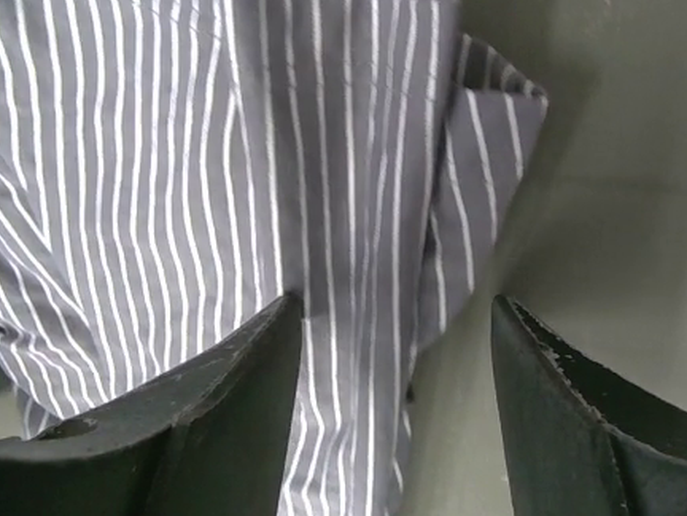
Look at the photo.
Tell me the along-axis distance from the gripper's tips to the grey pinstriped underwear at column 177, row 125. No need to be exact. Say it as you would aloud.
four centimetres
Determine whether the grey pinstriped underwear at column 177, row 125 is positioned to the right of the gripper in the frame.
no
